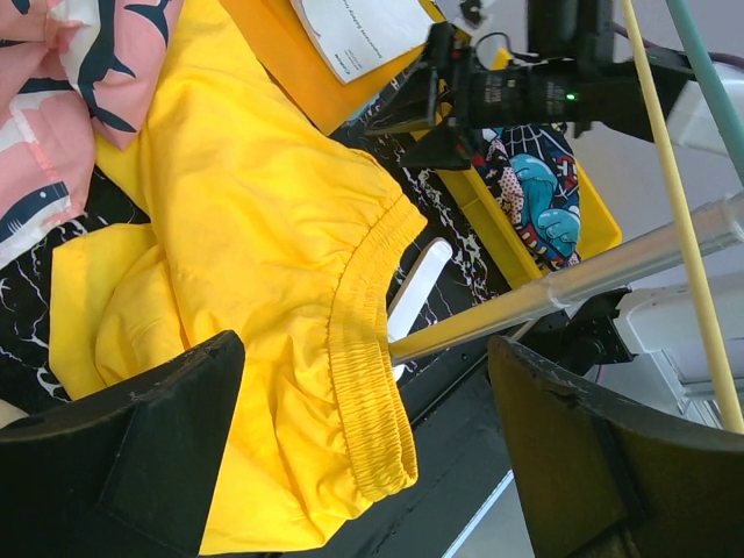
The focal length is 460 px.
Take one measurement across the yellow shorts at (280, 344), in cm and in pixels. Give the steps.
True size ≈ 38.2 cm
Opposite edges: (120, 152), (400, 488)
Size in pixels = √((400 - 120)² + (488 - 152)²) = 437 px
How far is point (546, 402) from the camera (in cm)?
10.3
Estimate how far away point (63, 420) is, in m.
0.074
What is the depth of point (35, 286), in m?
0.358
